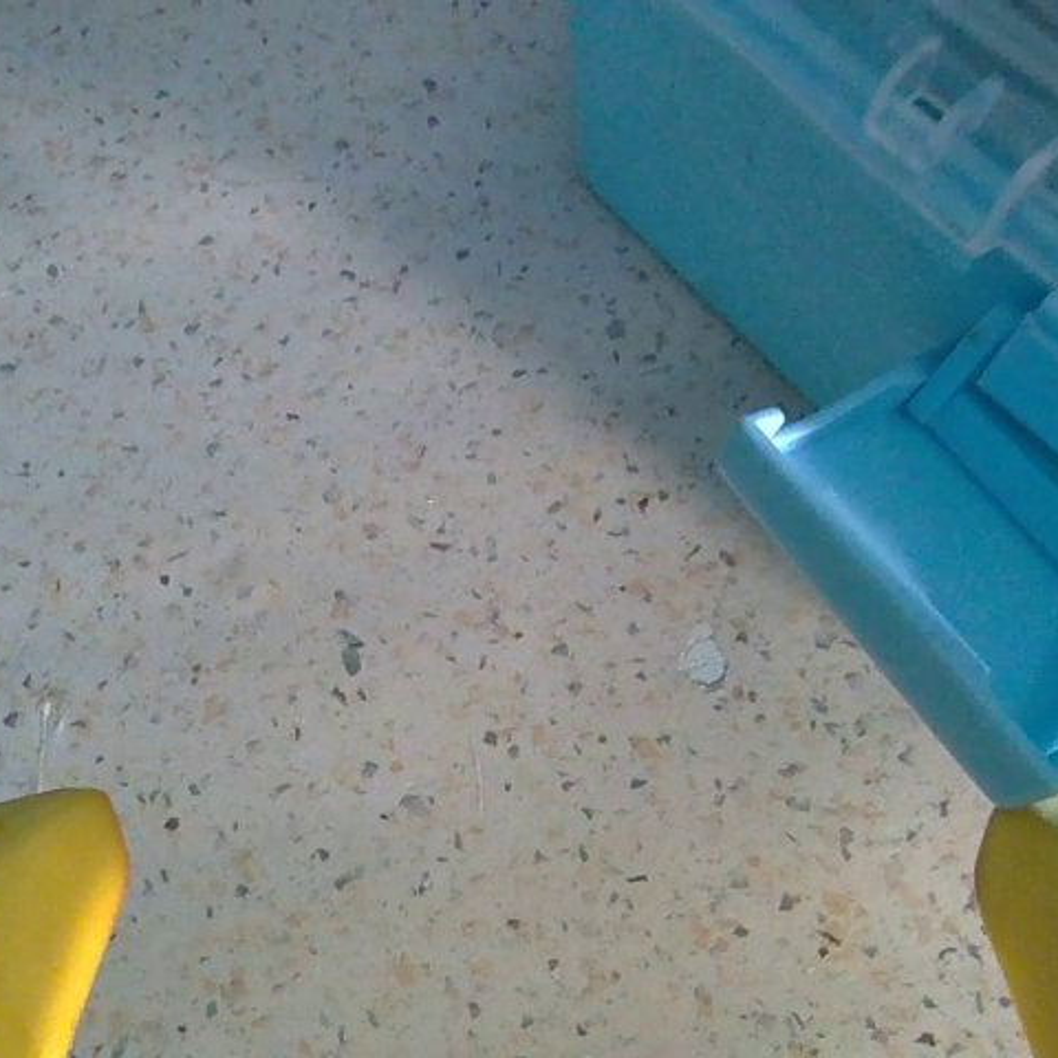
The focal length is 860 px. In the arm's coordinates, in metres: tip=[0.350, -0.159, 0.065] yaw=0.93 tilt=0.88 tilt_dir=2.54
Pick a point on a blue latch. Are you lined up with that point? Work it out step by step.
Blue latch: at (931, 585)
Spot straight below the gripper: (560, 863)
Gap right in the picture ≈ 0.044 m
Gap up in the picture ≈ 0.026 m
Picture right, in the arm's axes = (cos(yaw), sin(yaw)) = (cos(0.93), sin(0.93)) = (0.598, 0.802)
Picture up, in the arm's axes = (-sin(yaw), cos(yaw)) = (-0.802, 0.598)
Move = gap right · picture right + gap up · picture up = 0.044 · (0.598, 0.802) + 0.026 · (-0.802, 0.598) = (0.005, 0.051) m
Goal = tip + move = (0.350, -0.159) + (0.005, 0.051) = (0.355, -0.108) m
Length of the move = √(0.005² + 0.051²) = 0.051 m
Lined up (within 0.02 m)? 0.051 ≥ 0.02, so no
